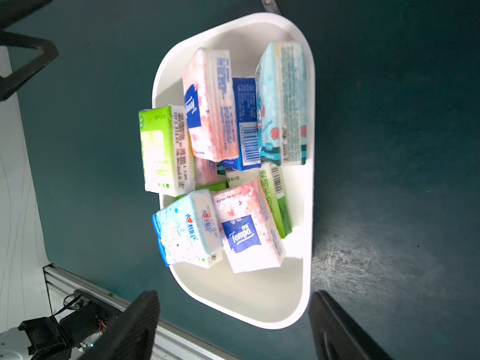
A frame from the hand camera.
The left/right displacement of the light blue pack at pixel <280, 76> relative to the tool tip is 29 mm to the right.
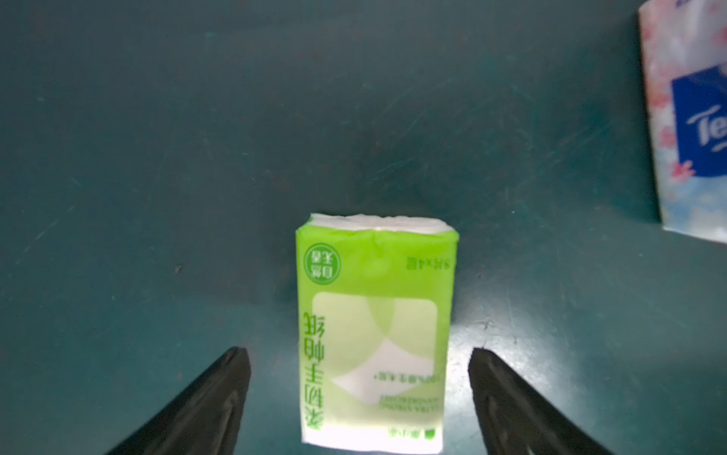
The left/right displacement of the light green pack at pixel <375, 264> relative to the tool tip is 4 mm to the right.
